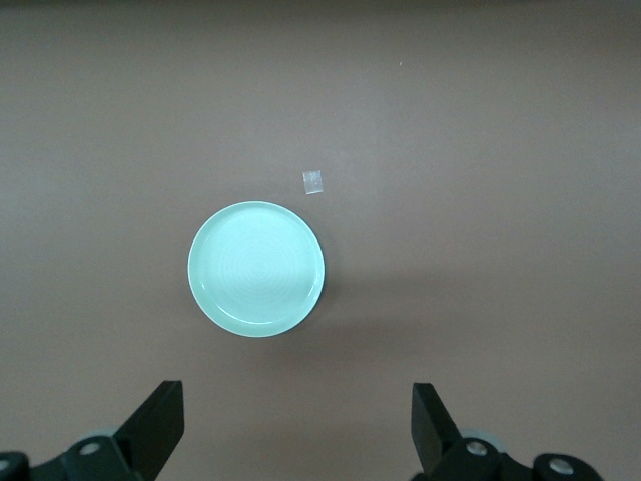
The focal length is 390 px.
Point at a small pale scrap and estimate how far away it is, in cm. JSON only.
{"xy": [312, 179], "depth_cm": 52.7}
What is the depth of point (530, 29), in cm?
50.6
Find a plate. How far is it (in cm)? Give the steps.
Location: (254, 265)
Opposite edges: (188, 269), (324, 269)
Size in the image = 324 − 188 = 136 px
Physical size ≈ 18.3 cm
Depth = focal length × physical size ÷ size in the image = 390 × 18.3 ÷ 136 = 52.5 cm
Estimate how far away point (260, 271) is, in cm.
53.5
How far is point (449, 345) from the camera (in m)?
0.543
